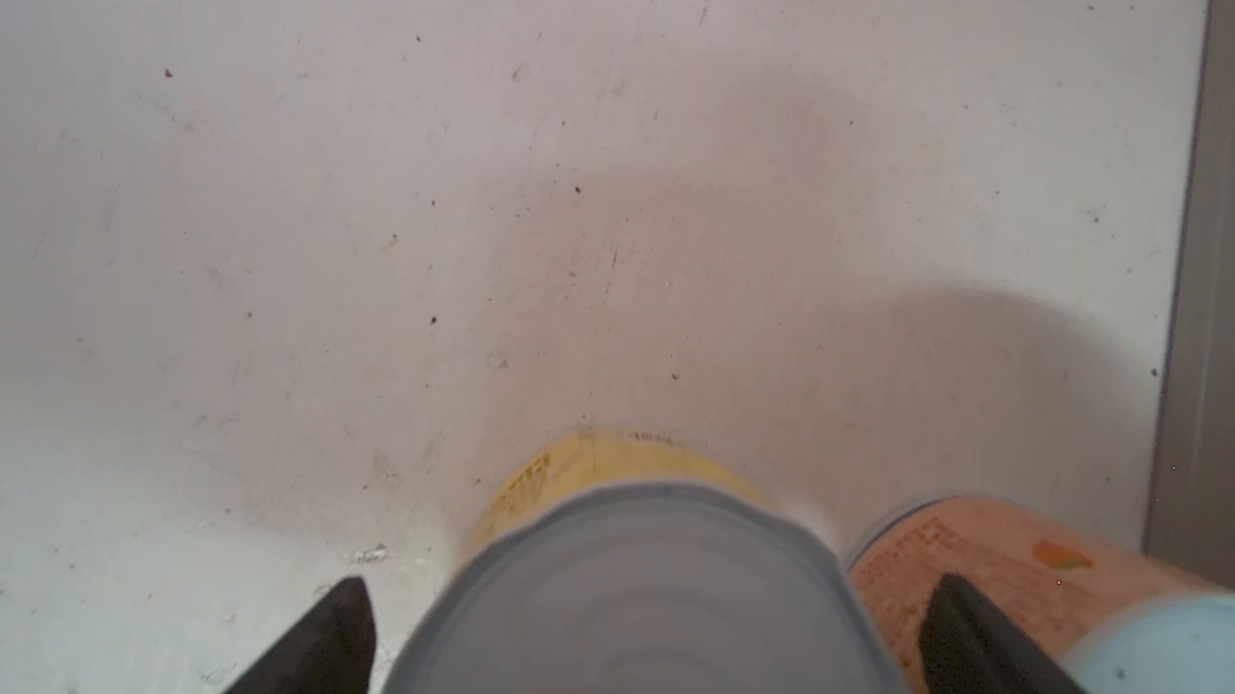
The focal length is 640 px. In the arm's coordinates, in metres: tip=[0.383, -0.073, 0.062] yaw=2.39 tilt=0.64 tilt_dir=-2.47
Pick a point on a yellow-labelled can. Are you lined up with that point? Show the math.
Yellow-labelled can: at (645, 682)
Where the gripper would land if lowered straight down: (638, 624)
Gap right in the picture ~ 0.000 m
Gap up in the picture ~ -0.004 m
Picture right, in the arm's axes = (cos(yaw), sin(yaw)) = (cos(2.39), sin(2.39)) = (-0.731, 0.683)
Picture up, in the arm's axes = (-sin(yaw), cos(yaw)) = (-0.683, -0.731)
Move = gap right * picture right + gap up * picture up = 0.000 * (-0.731, 0.683) + (-0.004) * (-0.683, -0.731) = (0.003, 0.003) m
Target = tip + move = (0.383, -0.073) + (0.003, 0.003) = (0.386, -0.070) m
Distance to move = sqrt(0.003**2 + 0.003**2) = 0.004 m
Lined up (within 0.02 m)? 0.004 < 0.02, so yes
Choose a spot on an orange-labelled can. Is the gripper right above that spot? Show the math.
Orange-labelled can: at (1010, 578)
Where the gripper would land if lowered straight down: (638, 624)
Gap right in the picture ~ 0.065 m
Gap up in the picture ~ 0.002 m
Picture right, in the arm's axes = (cos(yaw), sin(yaw)) = (cos(2.39), sin(2.39)) = (-0.731, 0.683)
Picture up, in the arm's axes = (-sin(yaw), cos(yaw)) = (-0.683, -0.731)
Move = gap right * picture right + gap up * picture up = 0.065 * (-0.731, 0.683) + 0.002 * (-0.683, -0.731) = (-0.049, 0.043) m
Target = tip + move = (0.383, -0.073) + (-0.049, 0.043) = (0.334, -0.030) m
Distance to move = sqrt((-0.049)**2 + 0.043**2) = 0.065 m
Lined up (within 0.02 m)? 0.065 >= 0.02, so no
